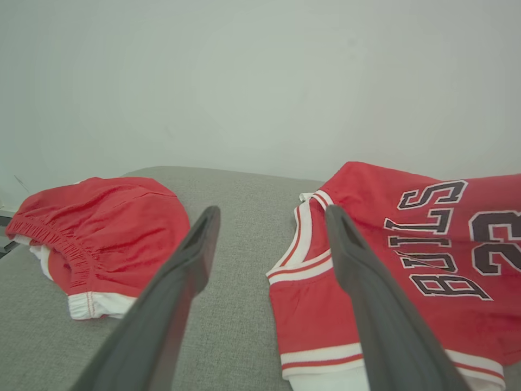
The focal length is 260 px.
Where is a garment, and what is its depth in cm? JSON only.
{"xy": [101, 227], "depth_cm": 27.0}
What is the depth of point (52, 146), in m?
0.674
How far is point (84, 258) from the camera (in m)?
0.230
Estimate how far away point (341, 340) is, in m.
0.205
